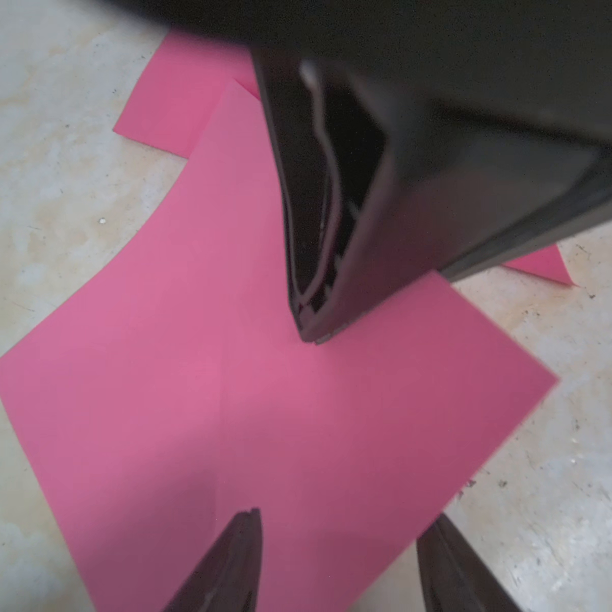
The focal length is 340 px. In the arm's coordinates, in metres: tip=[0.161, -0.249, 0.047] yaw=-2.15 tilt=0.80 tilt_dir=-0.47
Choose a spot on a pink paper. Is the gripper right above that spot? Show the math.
Pink paper: at (193, 67)
Where the gripper would land: (335, 492)
Error right in the picture ≈ -0.081 m
Error up in the picture ≈ 0.211 m
Picture right, in the arm's axes = (cos(yaw), sin(yaw)) = (cos(-2.15), sin(-2.15)) = (-0.547, -0.837)
Picture up, in the arm's axes = (-sin(yaw), cos(yaw)) = (0.837, -0.547)
Move = error right × picture right + error up × picture up = -0.081 × (-0.547, -0.837) + 0.211 × (0.837, -0.547) = (0.221, -0.048) m
Goal = tip + move = (0.161, -0.249) + (0.221, -0.048) = (0.382, -0.297) m
Length of the move = √(0.221² + (-0.048)²) = 0.226 m
Lined up (within 0.02 m)? 0.226 ≥ 0.02, so no
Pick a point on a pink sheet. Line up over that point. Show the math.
Pink sheet: at (173, 362)
Where the gripper would land: (335, 492)
Error right in the picture ≈ -0.072 m
Error up in the picture ≈ 0.048 m
Picture right, in the arm's axes = (cos(yaw), sin(yaw)) = (cos(-2.15), sin(-2.15)) = (-0.547, -0.837)
Picture up, in the arm's axes = (-sin(yaw), cos(yaw)) = (0.837, -0.547)
Move = error right × picture right + error up × picture up = -0.072 × (-0.547, -0.837) + 0.048 × (0.837, -0.547) = (0.080, 0.034) m
Goal = tip + move = (0.161, -0.249) + (0.080, 0.034) = (0.241, -0.215) m
Length of the move = √(0.080² + 0.034²) = 0.087 m
Lined up before moving (within 0.02 m)? 0.087 ≥ 0.02, so no
